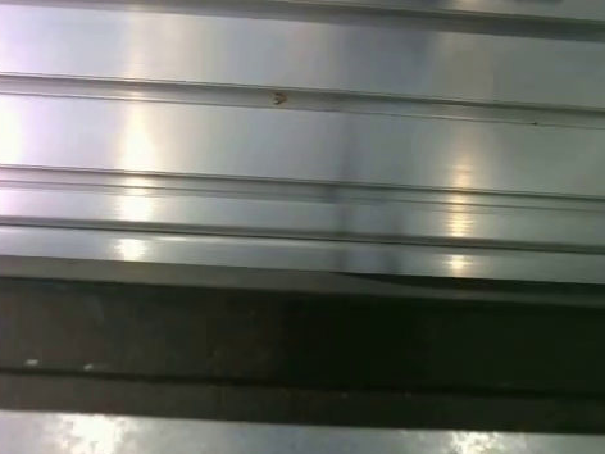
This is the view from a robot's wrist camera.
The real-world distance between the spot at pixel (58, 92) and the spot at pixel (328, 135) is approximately 0.121 m.
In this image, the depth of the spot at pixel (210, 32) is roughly 0.225 m.
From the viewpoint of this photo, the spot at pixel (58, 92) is 0.221 m away.
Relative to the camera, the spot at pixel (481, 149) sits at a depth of 0.236 m.
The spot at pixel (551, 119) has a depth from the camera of 0.237 m.
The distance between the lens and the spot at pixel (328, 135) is 0.231 m.
